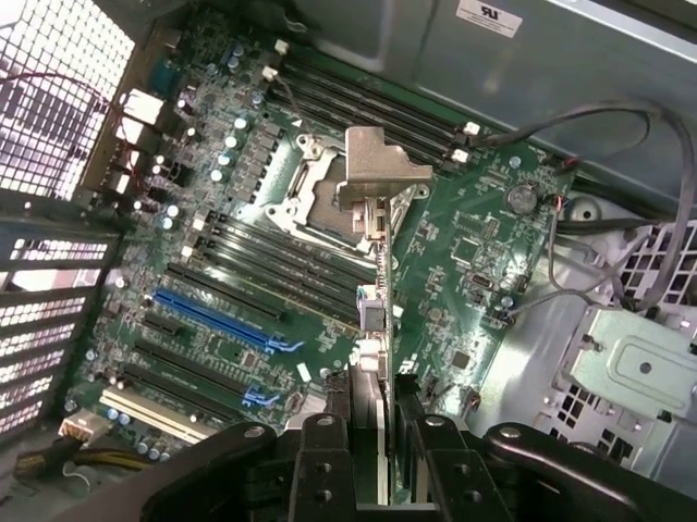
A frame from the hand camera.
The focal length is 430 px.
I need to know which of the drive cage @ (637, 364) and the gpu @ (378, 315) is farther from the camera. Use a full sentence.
From the camera's viewpoint, the farther of the drive cage @ (637, 364) and the gpu @ (378, 315) is the drive cage.
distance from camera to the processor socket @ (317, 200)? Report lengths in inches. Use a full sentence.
Along the camera's viewing axis, the processor socket @ (317, 200) is 12 inches out.
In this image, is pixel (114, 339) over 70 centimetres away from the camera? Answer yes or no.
No.
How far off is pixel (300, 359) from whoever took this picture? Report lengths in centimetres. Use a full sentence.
The estimated depth of pixel (300, 359) from the camera is 31 centimetres.
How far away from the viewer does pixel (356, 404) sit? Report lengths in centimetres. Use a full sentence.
From the lens, pixel (356, 404) is about 14 centimetres away.
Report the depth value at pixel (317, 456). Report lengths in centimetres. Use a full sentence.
The z-distance from the camera to pixel (317, 456) is 9 centimetres.
